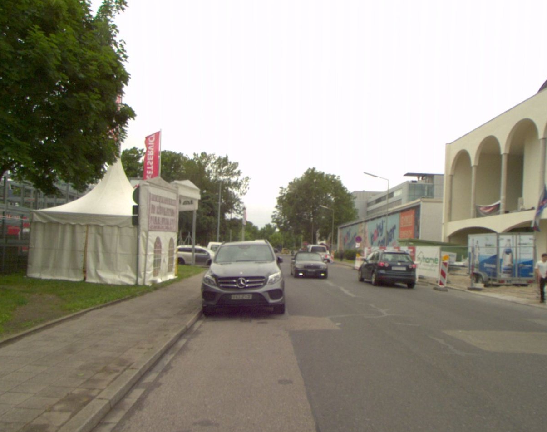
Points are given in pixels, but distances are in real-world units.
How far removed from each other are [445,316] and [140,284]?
9.23m

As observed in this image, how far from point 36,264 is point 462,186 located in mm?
35911

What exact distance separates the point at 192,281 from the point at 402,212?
1521 inches

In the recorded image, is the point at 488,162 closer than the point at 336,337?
No

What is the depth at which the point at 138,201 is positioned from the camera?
1348 cm

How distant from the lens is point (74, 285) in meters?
13.0

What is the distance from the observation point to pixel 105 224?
13567mm

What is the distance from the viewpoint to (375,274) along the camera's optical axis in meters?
17.3

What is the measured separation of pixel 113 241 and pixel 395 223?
4599cm

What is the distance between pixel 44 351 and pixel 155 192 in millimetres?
20421

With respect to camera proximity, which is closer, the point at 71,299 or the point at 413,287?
the point at 71,299

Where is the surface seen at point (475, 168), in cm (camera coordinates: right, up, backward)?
(1628, 374, -3451)

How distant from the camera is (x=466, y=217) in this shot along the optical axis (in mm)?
38637

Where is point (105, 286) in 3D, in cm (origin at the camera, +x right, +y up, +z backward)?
(-551, -232, -1314)

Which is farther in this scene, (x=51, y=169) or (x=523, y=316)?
(x=523, y=316)

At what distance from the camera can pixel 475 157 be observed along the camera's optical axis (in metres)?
34.5

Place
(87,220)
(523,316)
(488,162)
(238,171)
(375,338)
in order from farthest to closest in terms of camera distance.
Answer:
(238,171) > (488,162) > (87,220) > (523,316) > (375,338)

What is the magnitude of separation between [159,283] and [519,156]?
36.8 m

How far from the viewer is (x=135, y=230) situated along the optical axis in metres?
13.6

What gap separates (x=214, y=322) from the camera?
9.15 meters

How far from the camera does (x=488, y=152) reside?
128 ft

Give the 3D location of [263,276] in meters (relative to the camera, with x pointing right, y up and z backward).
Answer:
(-0.24, -1.36, -9.11)

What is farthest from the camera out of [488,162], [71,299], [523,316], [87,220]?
[488,162]
